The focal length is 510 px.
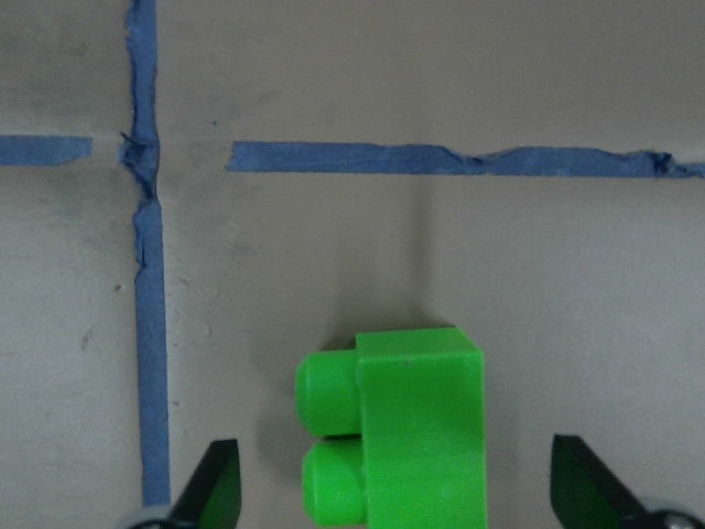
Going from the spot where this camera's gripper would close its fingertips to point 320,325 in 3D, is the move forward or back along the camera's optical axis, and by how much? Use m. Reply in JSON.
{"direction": "forward", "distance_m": 0.021}

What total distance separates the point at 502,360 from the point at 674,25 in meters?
0.129

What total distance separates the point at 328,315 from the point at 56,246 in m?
0.096

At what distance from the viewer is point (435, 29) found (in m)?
0.169

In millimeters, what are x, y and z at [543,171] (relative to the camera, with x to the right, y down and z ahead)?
(66, -33, 177)

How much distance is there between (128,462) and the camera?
0.611 ft

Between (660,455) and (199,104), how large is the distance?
211 millimetres

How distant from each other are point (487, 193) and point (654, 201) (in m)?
0.060

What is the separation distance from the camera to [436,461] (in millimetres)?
153

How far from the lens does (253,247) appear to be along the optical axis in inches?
6.96

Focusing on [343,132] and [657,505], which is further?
[657,505]

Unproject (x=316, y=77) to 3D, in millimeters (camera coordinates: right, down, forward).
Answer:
(-12, -63, 170)

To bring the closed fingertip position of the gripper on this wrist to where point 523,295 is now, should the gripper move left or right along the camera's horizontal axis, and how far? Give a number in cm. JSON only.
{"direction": "right", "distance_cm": 4.8}

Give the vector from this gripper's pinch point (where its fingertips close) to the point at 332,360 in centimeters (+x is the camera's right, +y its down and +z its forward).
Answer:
(-1.9, -2.8, 0.1)

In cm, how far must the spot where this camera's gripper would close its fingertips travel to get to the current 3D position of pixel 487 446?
4.8

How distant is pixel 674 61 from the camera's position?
6.84 inches

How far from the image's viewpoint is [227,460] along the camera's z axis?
134 millimetres

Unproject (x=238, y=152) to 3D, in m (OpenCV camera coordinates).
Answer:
(-0.039, -0.038, 0.172)

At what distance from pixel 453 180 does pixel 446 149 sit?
0.011 metres

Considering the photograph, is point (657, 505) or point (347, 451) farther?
point (657, 505)

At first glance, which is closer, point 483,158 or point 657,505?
point 483,158

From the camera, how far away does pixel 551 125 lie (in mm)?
175

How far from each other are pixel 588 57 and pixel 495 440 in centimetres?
13.9

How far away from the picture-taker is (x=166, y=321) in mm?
179

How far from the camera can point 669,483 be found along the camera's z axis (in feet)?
0.641
